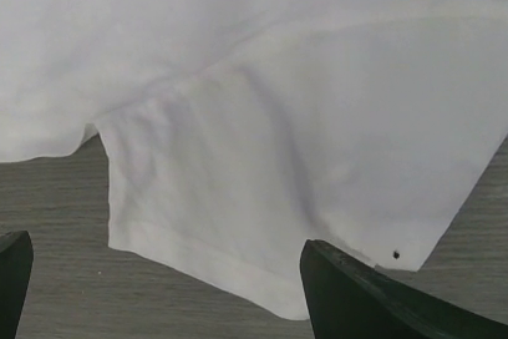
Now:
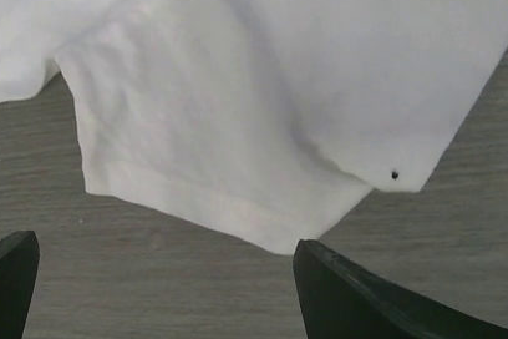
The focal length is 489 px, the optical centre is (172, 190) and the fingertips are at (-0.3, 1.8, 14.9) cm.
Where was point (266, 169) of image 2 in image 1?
[278, 239]
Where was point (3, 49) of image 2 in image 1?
[45, 110]
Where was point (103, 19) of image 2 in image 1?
[142, 94]
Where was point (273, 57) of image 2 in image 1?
[293, 141]
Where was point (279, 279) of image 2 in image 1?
out of view
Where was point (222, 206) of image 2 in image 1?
[235, 270]
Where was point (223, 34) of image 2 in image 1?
[249, 117]
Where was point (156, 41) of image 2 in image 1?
[188, 117]
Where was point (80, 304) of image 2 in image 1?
out of view
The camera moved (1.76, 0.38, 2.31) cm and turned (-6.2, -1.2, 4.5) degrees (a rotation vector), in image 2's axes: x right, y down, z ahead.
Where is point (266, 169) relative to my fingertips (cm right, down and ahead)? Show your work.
Same point in image 1: (278, 239)
Lens distortion: small
With the camera's turn undone = (278, 239) rotated by (6.2, 1.2, -4.5) degrees = (290, 177)
Parallax in x = 290 - 266 = 24 px
Pixels from centre = 290 - 172 = 118 px
Depth = (focal length × move right - pixels from centre × move ahead) / parallax = (489 × 1.76 - 118 × 2.31) / 24 = (860.64 - 272.58) / 24 = 588.06 / 24 = 24.5 cm
Right of the camera = (x - centre x) × depth / focal length = (266 - 172) × 24.5 / 489 = 4.7 cm
Down from the camera = (y - centre y) × depth / focal length = (169 - 190) × 24.5 / 489 = -1.1 cm
From the fingertips = (right, down, depth) - fingertips = (4.7, -1.1, 24.5) - (-0.3, 1.8, 14.9) = (5.0, -2.9, 9.6) cm
Between the fingers? no
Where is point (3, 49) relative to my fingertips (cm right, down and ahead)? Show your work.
Same point in image 1: (45, 110)
Lens distortion: small
With the camera's turn undone = (45, 110) rotated by (6.2, 1.2, -4.5) degrees = (45, 65)
Parallax in x = 45 - 3 = 42 px
Pixels from centre = 45 - 172 = -127 px
Depth = (focal length × move right - pixels from centre × move ahead) / parallax = (489 × 1.76 - (-127) × 2.31) / 42 = (860.64 - (-293.37)) / 42 = 1154.01 / 42 = 27.5 cm
Right of the camera = (x - centre x) × depth / focal length = (3 - 172) × 27.5 / 489 = -9.5 cm
Down from the camera = (y - centre y) × depth / focal length = (49 - 190) × 27.5 / 489 = -7.9 cm
From the fingertips = (right, down, depth) - fingertips = (-9.5, -7.9, 27.5) - (-0.3, 1.8, 14.9) = (-9.2, -9.7, 12.6) cm
Between the fingers? no
